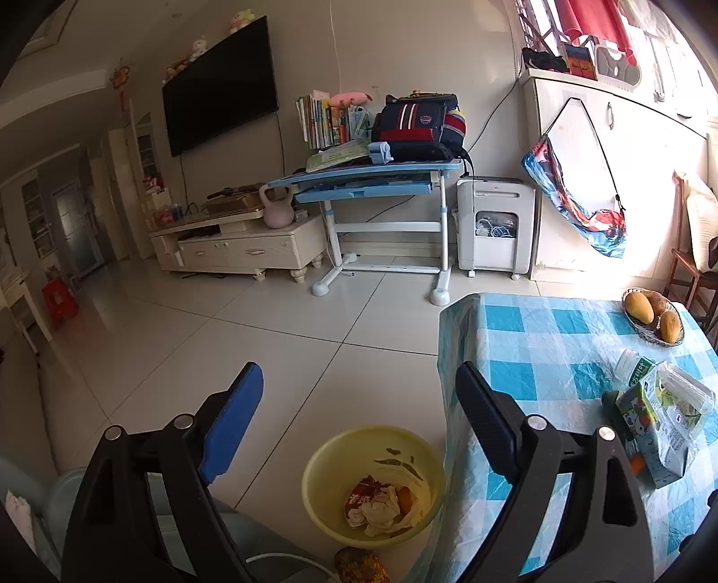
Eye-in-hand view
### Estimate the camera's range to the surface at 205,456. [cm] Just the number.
6.2

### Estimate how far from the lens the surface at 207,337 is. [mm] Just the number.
1169

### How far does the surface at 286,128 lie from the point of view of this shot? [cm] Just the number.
142.0

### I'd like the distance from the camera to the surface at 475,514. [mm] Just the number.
148

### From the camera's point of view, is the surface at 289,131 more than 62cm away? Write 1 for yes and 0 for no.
1

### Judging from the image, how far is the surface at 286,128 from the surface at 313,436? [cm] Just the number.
158.8

